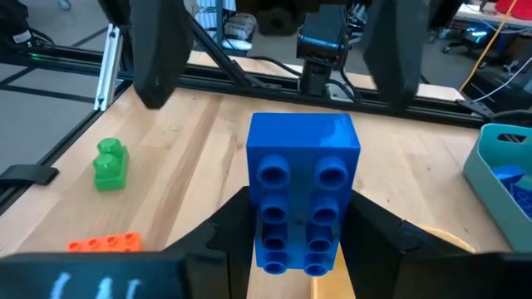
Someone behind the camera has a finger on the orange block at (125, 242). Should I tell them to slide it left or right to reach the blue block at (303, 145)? Right.
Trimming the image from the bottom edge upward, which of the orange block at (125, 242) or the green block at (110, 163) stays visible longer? The green block.
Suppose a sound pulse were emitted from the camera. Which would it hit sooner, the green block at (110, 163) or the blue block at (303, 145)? The blue block.
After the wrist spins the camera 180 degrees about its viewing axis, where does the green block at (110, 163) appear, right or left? Right.
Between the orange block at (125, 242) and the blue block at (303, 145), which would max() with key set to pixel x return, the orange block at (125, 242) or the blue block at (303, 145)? The blue block.
